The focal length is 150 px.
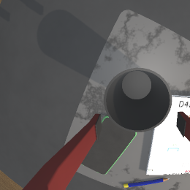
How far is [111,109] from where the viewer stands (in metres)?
0.208

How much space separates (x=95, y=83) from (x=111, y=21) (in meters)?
0.121

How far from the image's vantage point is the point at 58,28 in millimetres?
284

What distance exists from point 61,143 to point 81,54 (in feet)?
0.708

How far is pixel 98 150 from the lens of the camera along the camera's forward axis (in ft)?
1.081

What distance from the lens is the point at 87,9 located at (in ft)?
0.854

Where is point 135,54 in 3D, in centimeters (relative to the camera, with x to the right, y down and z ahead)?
(7.2, -7.3, 26.2)

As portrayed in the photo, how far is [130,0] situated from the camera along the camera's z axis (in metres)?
0.236

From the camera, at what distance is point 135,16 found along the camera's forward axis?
0.242 m

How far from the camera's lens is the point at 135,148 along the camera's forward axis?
0.317 metres

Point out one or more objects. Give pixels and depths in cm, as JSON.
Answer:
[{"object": "cup", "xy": [137, 99], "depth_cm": 27.9}, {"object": "phone", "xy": [107, 147], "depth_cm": 32.2}, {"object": "book", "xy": [172, 143], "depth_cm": 28.0}, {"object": "pencil", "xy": [145, 183], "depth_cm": 33.3}]

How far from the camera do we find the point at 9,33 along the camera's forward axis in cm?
31.8

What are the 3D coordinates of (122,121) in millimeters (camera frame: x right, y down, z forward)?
(37, 37, 209)
